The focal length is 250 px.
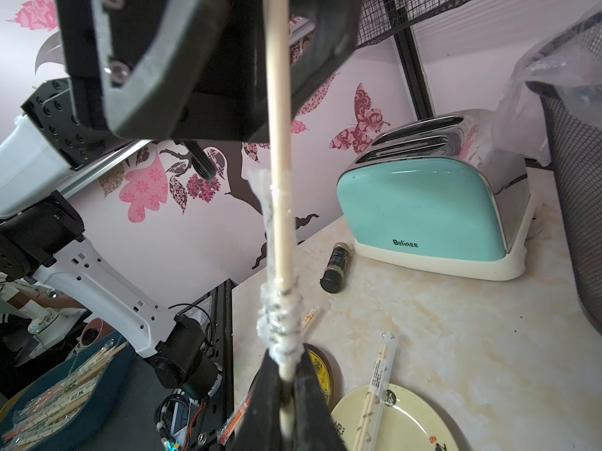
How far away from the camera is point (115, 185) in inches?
23.93

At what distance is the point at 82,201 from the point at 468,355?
0.827 metres

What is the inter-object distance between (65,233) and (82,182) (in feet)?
1.028

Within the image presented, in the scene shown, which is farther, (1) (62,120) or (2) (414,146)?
(2) (414,146)

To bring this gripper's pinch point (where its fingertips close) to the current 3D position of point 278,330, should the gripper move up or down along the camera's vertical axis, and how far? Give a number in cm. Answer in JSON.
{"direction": "up", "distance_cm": 1.7}

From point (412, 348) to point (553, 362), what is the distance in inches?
5.59

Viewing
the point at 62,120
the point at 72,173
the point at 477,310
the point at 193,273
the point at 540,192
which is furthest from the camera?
the point at 193,273

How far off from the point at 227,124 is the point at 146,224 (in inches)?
25.95

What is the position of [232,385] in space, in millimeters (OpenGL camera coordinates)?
(-128, -278, -473)

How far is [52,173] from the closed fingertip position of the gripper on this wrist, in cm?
28.8

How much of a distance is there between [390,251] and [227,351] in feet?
1.269

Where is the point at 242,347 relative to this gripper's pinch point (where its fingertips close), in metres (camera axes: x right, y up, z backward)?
(-0.121, -0.192, -0.437)

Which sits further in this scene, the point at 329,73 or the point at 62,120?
the point at 62,120

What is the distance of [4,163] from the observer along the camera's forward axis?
0.233 m

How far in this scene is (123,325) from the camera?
14.54 inches

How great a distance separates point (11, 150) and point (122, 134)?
26.2 cm

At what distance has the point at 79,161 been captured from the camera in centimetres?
21.1

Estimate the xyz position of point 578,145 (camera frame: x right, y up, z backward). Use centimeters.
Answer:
(21.3, 5.8, -20.5)

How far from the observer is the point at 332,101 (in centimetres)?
67.9

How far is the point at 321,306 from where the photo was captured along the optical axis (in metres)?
0.515

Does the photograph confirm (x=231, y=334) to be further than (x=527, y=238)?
Yes

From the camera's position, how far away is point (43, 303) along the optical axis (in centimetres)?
98.7

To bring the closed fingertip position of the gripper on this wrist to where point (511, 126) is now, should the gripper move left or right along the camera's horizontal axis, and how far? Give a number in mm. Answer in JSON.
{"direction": "right", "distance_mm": 213}

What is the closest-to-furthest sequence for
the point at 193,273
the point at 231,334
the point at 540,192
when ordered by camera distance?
the point at 540,192, the point at 231,334, the point at 193,273

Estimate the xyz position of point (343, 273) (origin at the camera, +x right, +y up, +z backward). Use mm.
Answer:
(85, -90, -527)

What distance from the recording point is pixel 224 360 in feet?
1.697

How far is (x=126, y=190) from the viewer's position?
61.8 cm
